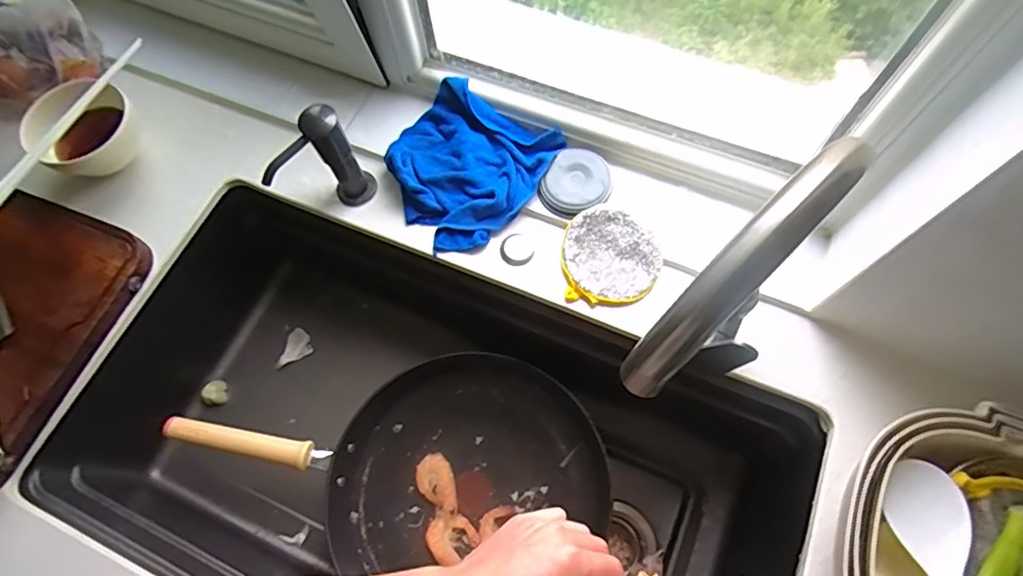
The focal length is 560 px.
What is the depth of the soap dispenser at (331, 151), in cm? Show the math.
Edges: (267, 166), (376, 191)
True size ≈ 11.8 cm
Size in the image = √((376 - 267)² + (191 - 166)²) = 112 px
Distance from the camera = focal length · true size / size in the image = 560 · 11.8 / 112 = 59.0 cm
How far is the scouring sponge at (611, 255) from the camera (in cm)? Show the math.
Edges: (560, 255), (662, 256)
True size ≈ 10.7 cm
Size in the image = √((662 - 560)² + (256 - 255)²) = 102 px
Distance from the camera = focal length · true size / size in the image = 560 · 10.7 / 102 = 58.7 cm
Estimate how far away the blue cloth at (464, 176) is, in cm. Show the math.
Edges: (536, 129), (434, 254)
True size ≈ 17.7 cm
Size in the image = √((536 - 434)² + (254 - 129)²) = 161 px
Distance from the camera = focal length · true size / size in the image = 560 · 17.7 / 161 = 61.6 cm
